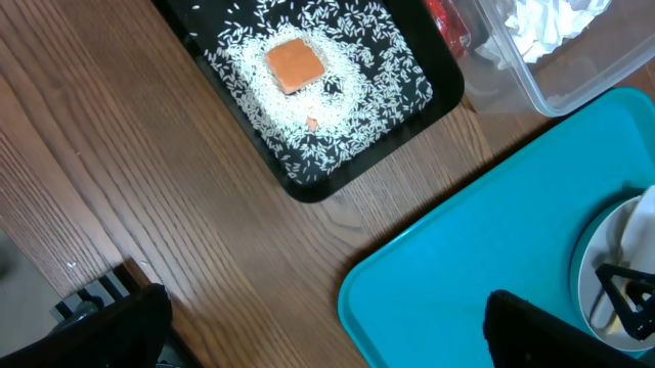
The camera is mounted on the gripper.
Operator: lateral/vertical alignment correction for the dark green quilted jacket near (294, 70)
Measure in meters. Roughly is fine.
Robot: no dark green quilted jacket in this image
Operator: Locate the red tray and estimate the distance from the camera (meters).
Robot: not in the image
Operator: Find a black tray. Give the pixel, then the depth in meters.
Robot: (410, 112), 0.33 m
